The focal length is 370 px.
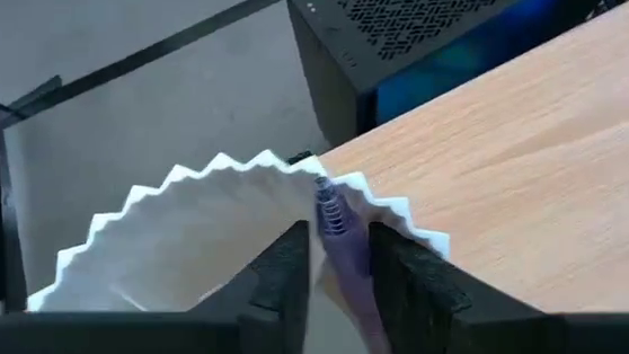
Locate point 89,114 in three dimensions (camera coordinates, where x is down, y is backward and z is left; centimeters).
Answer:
(-22.8, -130.8, 82.1)

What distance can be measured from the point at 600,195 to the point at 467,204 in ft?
0.223

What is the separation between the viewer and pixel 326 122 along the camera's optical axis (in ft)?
3.087

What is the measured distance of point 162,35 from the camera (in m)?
1.368

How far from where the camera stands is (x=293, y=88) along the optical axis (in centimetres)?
121.6

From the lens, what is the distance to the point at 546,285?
18.3cm

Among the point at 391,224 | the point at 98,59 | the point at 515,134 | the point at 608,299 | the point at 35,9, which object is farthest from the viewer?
the point at 35,9

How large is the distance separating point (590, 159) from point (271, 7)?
52.19 inches

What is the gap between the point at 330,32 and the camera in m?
0.590

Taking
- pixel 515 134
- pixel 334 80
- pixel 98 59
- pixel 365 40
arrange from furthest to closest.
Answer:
1. pixel 98 59
2. pixel 334 80
3. pixel 365 40
4. pixel 515 134

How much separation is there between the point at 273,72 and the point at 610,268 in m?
1.173

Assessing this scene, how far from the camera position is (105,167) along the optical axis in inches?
48.55

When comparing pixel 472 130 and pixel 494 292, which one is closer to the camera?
pixel 494 292

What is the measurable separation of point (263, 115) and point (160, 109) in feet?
1.241

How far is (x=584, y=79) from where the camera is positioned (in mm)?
210

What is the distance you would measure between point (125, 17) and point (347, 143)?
155.8 centimetres

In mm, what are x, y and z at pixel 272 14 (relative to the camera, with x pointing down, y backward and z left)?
(-595, -1320, 155)

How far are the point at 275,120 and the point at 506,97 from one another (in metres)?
1.016

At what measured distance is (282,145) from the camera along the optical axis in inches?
45.69

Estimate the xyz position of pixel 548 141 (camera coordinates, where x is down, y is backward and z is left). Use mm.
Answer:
(-20, -203, -130)

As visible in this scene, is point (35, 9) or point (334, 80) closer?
point (334, 80)

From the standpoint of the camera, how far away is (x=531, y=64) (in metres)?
0.217

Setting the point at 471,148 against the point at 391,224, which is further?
the point at 471,148
